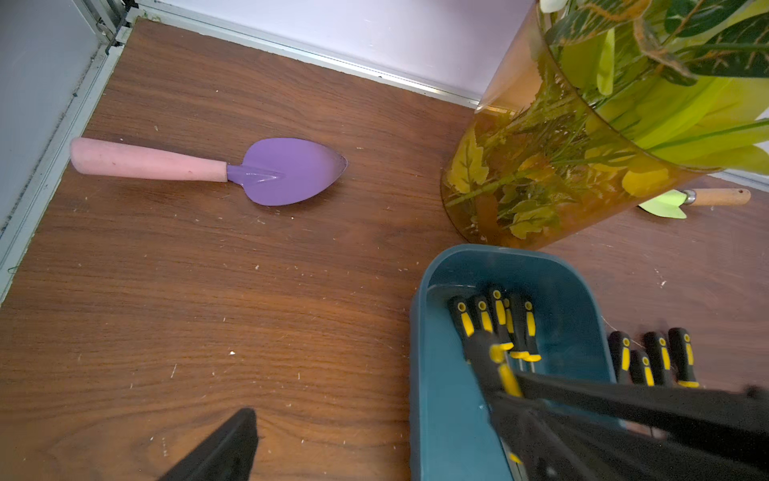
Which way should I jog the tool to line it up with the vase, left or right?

right

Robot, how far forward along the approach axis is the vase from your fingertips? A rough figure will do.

14 cm

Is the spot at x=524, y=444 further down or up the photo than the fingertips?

down

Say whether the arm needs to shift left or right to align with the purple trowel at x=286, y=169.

left

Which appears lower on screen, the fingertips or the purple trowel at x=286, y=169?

the fingertips

